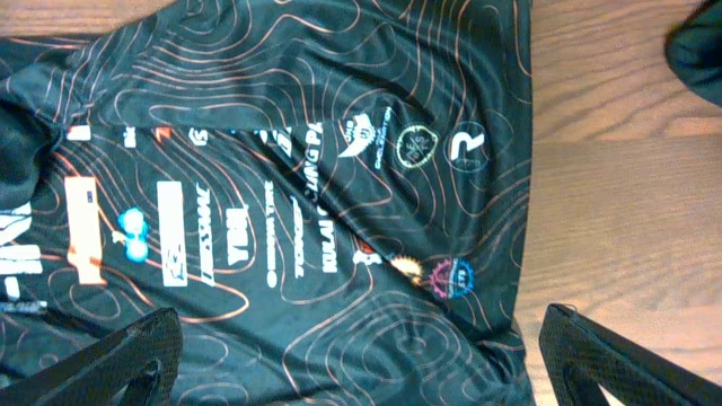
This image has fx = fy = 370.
Operator: If a tool sits on the right side of the black jersey at column 266, row 148 in the camera's view and pushes it sideways, will the black jersey at column 266, row 148 move away from the gripper? Return JSON.
Robot: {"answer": "yes"}
Operator: Measuring x from the photo's centre, increasing to the left, is the black fabric at column 695, row 38's horizontal error positive or negative? Return JSON.
Robot: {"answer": "negative"}
